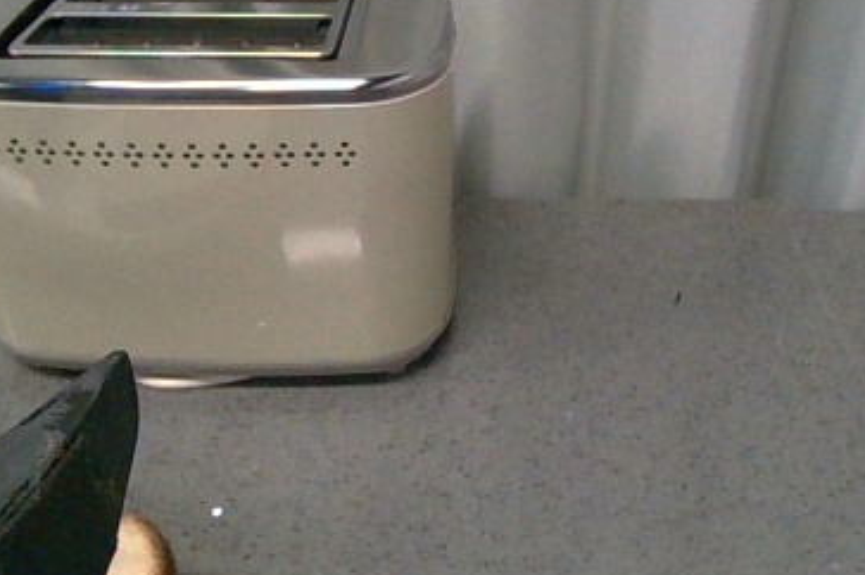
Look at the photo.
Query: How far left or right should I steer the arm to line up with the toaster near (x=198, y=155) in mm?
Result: Left: 110 millimeters
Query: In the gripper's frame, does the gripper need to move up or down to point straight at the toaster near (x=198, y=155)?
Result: Down
